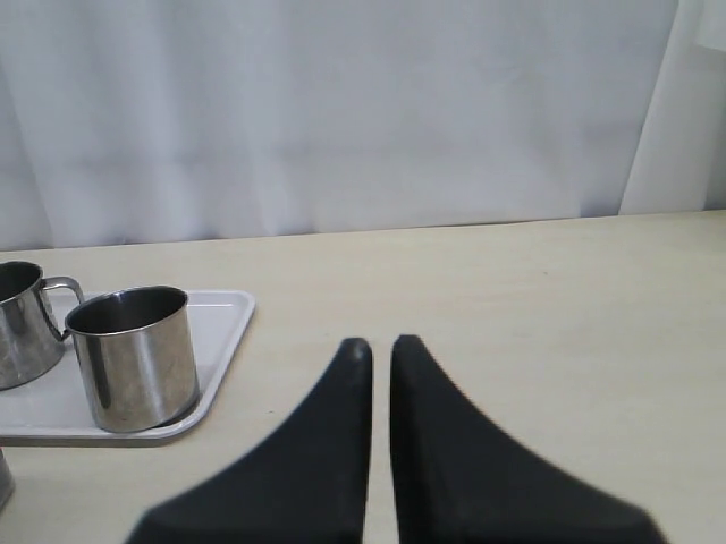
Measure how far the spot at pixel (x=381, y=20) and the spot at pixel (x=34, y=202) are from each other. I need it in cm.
47.4
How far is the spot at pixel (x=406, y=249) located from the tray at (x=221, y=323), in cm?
23.8
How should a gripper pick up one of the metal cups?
By the handle or the rim
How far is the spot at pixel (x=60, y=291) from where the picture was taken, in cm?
61.2
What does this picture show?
A dark gripper points over a pale wooden table, with shiny metal cups and a light tray on the left and a whitish curtain-like backdrop behind.
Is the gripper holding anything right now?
No, there is nothing between its fingers.
